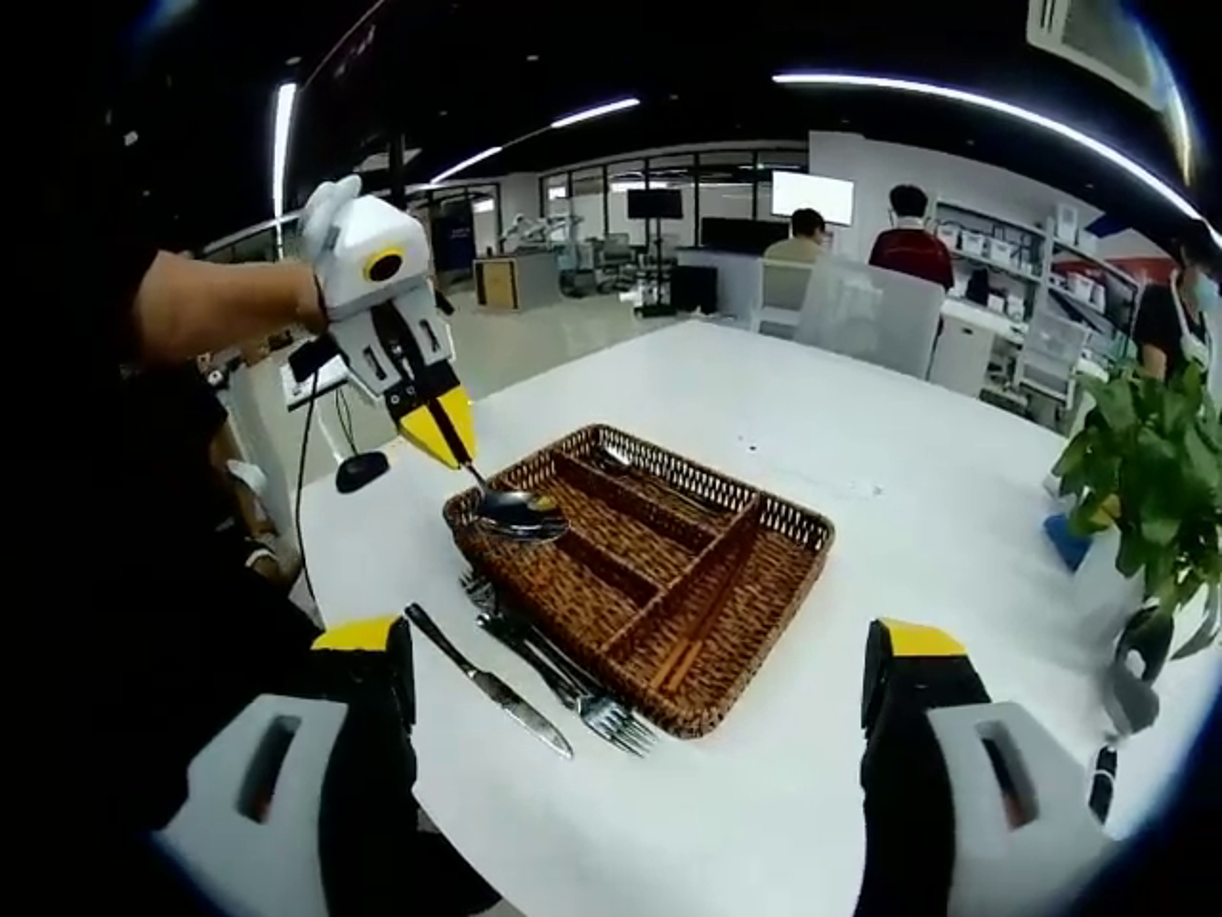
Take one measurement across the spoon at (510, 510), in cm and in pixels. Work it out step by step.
True size: about 2.7 cm
Opposite edges: (500, 536), (518, 491)
Size in pixels = sqrt((518 - 500)^2 + (536 - 491)^2) = 48 px
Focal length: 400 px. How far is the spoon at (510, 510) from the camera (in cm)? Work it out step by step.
Distance from the camera = focal length * true size / size in pixels = 400 * 2.7 / 48 = 22.5 cm
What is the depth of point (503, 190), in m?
5.68
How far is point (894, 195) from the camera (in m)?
1.58
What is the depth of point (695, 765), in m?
0.23
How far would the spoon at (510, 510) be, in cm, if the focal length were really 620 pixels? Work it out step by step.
Distance from the camera = focal length * true size / size in pixels = 620 * 2.7 / 48 = 34.9 cm
